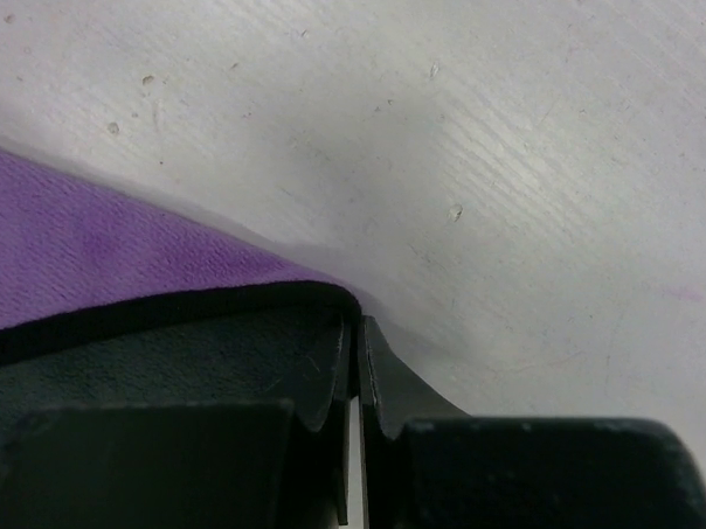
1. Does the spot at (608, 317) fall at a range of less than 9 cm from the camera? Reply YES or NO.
NO
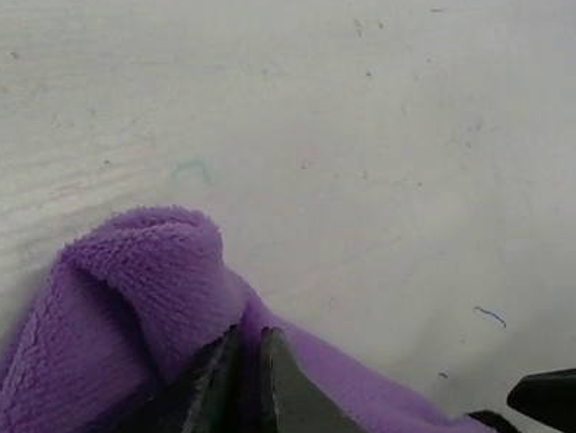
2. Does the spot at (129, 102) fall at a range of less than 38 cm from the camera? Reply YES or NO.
YES
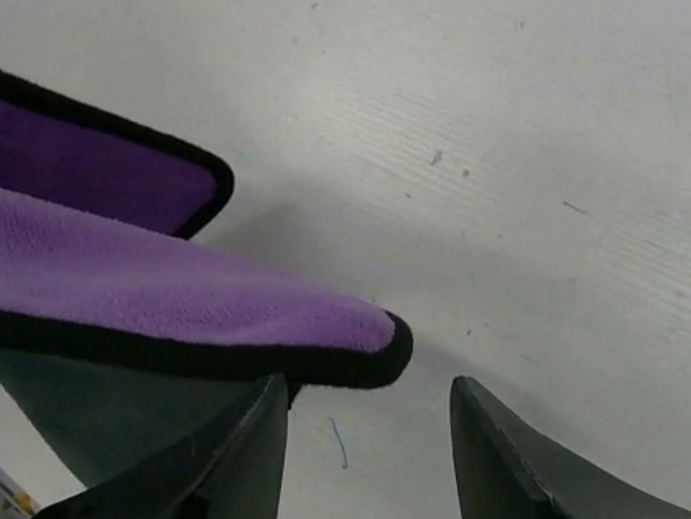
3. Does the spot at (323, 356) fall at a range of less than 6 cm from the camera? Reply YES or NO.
NO
